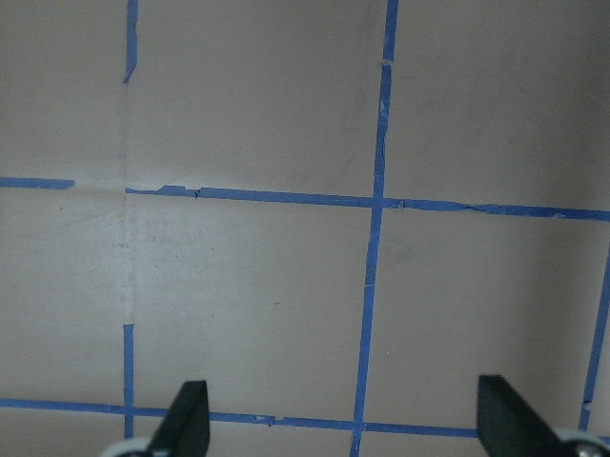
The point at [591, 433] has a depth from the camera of forty-seven centimetres.
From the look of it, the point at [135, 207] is forty-five centimetres from the camera.
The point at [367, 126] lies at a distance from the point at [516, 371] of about thirty centimetres.
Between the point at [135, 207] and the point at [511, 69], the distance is thirty-nine centimetres.
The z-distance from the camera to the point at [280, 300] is forty-six centimetres.
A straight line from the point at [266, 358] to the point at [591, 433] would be thirty-six centimetres long.
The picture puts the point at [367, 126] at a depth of forty-three centimetres.
